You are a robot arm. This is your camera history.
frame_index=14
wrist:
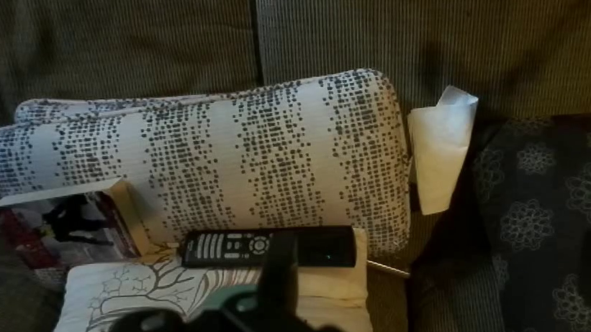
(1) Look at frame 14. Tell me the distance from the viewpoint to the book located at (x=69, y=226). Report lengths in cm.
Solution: about 70 cm
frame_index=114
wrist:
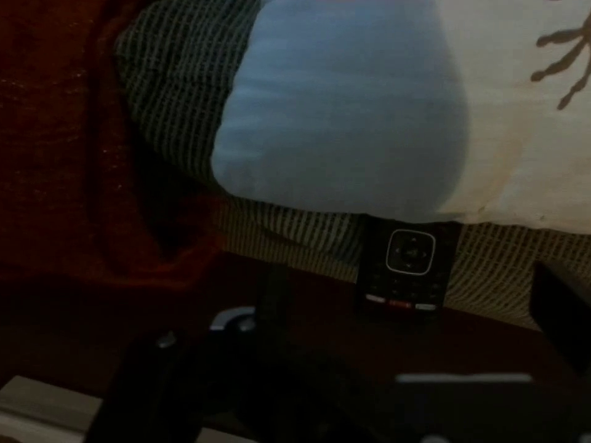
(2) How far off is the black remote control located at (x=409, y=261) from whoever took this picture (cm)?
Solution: about 25 cm
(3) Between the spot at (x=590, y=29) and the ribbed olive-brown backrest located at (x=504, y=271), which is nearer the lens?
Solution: the spot at (x=590, y=29)
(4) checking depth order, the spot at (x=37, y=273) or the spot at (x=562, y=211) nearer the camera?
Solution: the spot at (x=562, y=211)
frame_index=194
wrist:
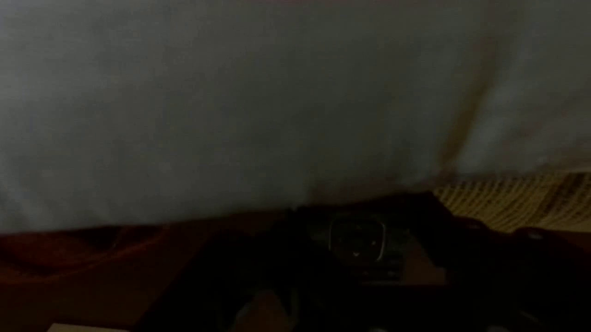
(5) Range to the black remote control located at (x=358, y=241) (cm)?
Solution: about 15 cm
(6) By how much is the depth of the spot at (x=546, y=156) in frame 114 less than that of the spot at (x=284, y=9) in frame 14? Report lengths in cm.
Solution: 62 cm
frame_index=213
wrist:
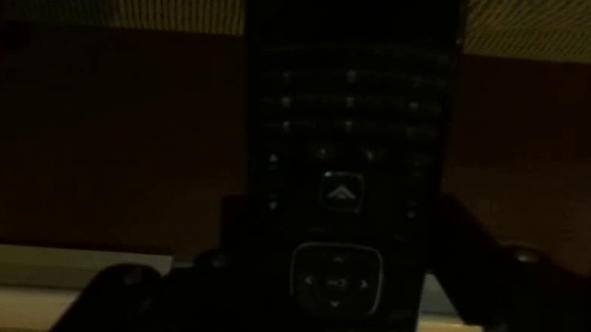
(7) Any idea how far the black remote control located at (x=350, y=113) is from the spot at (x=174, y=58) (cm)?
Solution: about 33 cm
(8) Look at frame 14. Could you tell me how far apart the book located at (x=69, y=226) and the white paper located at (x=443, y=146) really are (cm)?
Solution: about 52 cm
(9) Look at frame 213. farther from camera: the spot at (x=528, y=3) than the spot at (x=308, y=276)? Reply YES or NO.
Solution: YES
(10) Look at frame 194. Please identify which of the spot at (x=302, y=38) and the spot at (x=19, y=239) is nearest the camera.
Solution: the spot at (x=302, y=38)
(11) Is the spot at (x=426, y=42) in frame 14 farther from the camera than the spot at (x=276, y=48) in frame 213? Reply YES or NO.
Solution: YES
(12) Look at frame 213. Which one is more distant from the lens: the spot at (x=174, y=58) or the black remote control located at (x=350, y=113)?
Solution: the spot at (x=174, y=58)
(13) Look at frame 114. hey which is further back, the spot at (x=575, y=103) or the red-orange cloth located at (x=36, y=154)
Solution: the red-orange cloth located at (x=36, y=154)
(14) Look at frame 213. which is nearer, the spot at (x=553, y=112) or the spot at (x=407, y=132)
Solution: the spot at (x=407, y=132)
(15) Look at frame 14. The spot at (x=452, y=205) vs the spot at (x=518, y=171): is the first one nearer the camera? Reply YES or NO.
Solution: NO
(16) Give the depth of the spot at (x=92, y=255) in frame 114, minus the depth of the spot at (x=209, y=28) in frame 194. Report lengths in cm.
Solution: 19 cm
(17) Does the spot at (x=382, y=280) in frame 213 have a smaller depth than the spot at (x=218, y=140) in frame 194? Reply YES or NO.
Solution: NO
